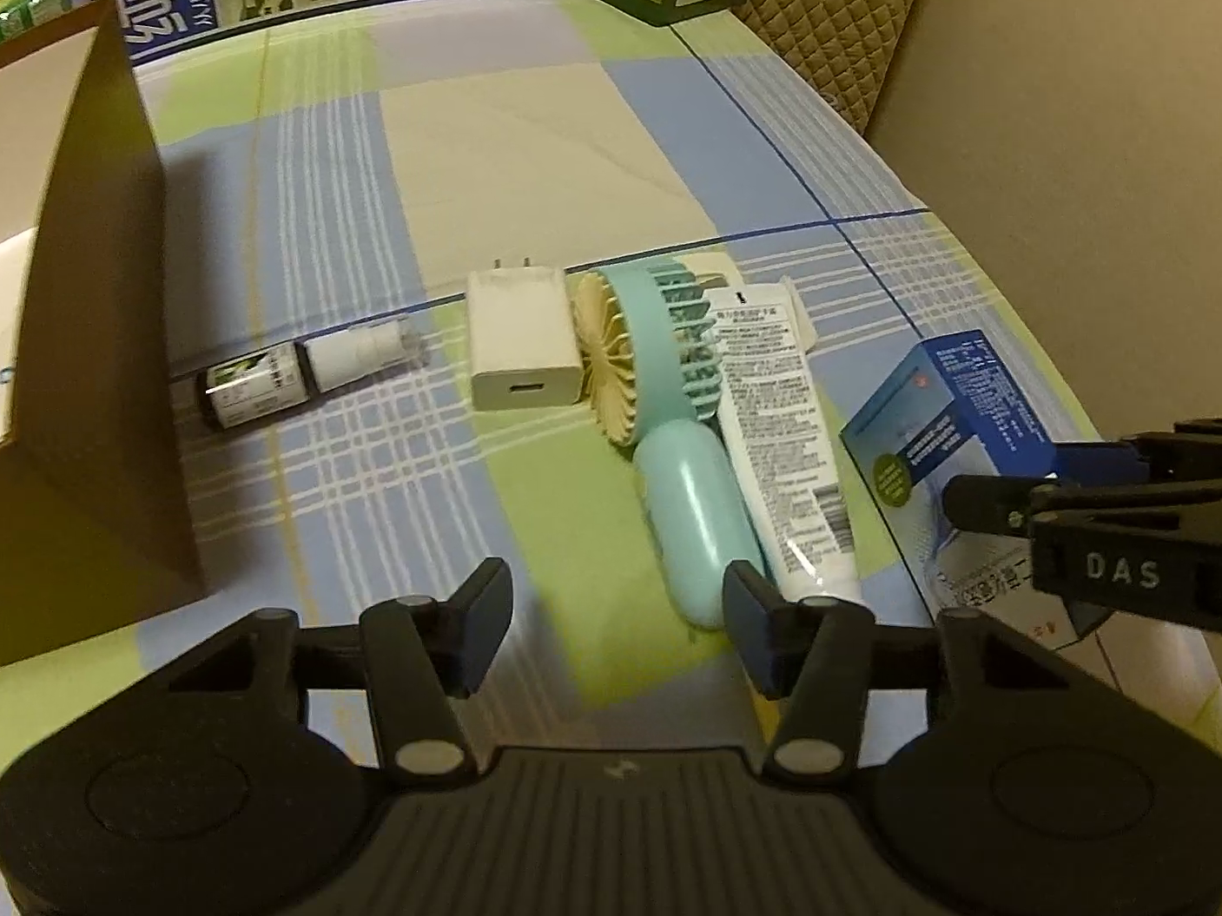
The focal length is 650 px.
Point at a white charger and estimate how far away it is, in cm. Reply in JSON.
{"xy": [520, 348], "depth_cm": 23.4}
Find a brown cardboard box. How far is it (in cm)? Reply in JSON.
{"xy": [90, 348], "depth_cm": 14.1}
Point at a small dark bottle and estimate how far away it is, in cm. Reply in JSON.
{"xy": [306, 374], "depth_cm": 22.2}
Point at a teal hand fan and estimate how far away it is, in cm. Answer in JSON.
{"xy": [662, 418], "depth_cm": 21.3}
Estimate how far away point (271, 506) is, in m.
0.210
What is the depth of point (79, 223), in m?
0.142
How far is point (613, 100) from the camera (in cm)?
36.7
